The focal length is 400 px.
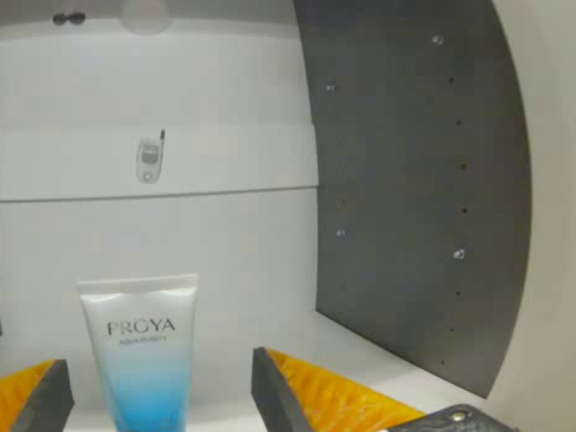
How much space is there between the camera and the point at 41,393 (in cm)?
10.2

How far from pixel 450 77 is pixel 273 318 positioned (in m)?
0.329

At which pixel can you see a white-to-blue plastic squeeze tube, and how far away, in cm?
(143, 373), 15.3 cm

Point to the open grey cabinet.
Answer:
[418,128]

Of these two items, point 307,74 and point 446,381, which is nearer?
point 446,381

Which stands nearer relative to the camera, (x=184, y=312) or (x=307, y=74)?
(x=184, y=312)

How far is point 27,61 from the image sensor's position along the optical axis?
0.311m

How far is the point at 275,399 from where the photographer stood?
122 mm

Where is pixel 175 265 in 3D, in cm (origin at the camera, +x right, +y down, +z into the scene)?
(-11.3, 5.9, 38.8)

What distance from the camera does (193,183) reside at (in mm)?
390

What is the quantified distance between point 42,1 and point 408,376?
55.8cm

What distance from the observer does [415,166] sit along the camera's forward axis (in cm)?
30.0

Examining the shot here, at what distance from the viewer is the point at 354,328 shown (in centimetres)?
39.1

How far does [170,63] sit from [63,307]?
0.318 m

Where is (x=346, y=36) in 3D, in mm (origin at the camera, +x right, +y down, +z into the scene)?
(70, -194, 350)

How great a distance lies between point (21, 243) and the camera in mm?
322

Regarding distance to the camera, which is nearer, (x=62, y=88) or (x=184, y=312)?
(x=184, y=312)

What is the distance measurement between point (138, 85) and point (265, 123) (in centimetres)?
14.7

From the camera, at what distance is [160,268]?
15.04 inches
